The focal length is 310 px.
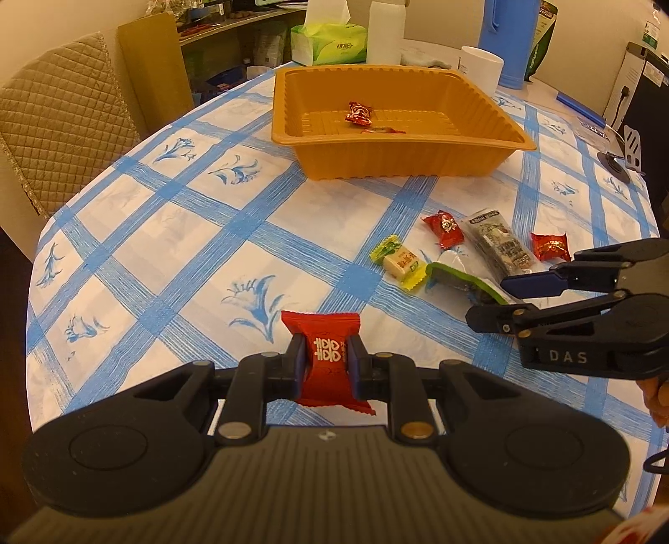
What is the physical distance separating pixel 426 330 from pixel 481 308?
0.155 feet

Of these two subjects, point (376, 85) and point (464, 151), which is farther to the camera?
point (376, 85)

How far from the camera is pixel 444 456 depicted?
0.052 metres

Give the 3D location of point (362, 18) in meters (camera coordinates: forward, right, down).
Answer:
(1.110, 0.168, -1.141)

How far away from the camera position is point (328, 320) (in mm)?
164

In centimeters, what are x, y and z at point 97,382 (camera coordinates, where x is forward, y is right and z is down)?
(18.8, -18.4, 9.5)

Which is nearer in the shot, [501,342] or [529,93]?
[501,342]

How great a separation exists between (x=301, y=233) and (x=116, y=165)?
1.024 feet

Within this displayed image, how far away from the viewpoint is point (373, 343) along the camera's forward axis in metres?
0.214

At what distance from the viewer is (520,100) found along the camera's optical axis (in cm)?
49.6

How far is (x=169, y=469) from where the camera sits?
0.148ft

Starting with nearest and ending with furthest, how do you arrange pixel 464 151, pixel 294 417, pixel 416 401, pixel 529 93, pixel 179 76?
1. pixel 416 401
2. pixel 294 417
3. pixel 464 151
4. pixel 529 93
5. pixel 179 76

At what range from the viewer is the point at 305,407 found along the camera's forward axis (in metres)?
0.188

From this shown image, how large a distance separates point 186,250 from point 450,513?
27.7 cm

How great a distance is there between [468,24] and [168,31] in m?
1.104

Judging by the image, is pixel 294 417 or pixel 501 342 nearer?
pixel 294 417

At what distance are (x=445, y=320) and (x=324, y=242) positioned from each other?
0.392ft

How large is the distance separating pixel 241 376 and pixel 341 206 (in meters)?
0.226

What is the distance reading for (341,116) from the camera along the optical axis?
15.67 inches

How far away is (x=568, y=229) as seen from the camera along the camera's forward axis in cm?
28.0

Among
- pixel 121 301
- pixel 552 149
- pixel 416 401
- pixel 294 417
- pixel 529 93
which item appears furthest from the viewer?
pixel 529 93

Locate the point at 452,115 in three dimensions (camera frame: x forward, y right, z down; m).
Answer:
(0.398, 0.186, -0.220)

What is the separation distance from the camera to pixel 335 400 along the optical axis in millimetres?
146
